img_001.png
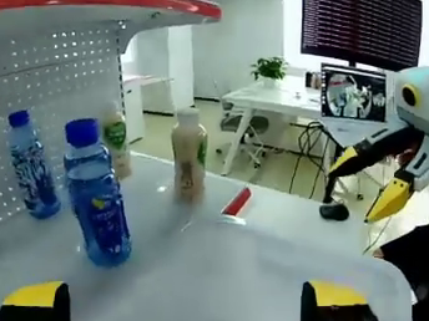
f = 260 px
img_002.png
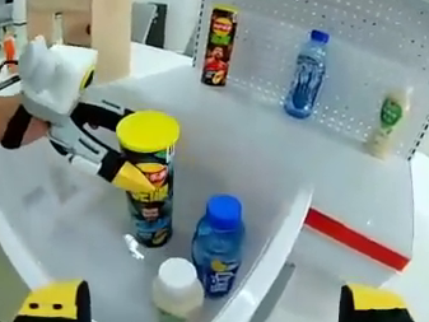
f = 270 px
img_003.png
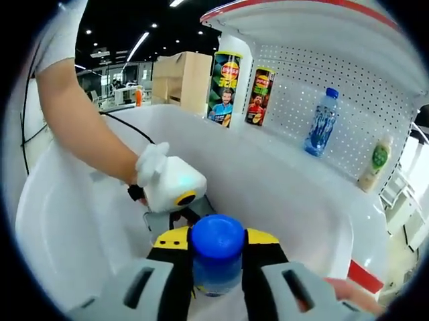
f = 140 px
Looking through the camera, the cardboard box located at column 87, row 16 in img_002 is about 82.0 cm away.
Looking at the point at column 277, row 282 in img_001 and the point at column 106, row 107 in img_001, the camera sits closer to the point at column 277, row 282 in img_001.
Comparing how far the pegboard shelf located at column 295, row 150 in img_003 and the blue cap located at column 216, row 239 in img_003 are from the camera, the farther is the pegboard shelf.
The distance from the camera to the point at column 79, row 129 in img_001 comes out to 26.0 cm.
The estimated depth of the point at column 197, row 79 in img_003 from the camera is 79.4 cm.
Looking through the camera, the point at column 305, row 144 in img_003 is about 36.5 cm away.
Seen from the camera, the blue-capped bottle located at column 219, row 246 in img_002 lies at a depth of 30.0 cm.
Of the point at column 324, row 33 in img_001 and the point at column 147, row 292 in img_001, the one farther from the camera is the point at column 324, row 33 in img_001.
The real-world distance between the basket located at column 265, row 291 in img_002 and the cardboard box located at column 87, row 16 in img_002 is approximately 103.5 cm.
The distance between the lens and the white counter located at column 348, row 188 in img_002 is 42.5 cm.
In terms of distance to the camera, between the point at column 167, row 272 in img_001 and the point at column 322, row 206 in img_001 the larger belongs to the point at column 322, row 206 in img_001.
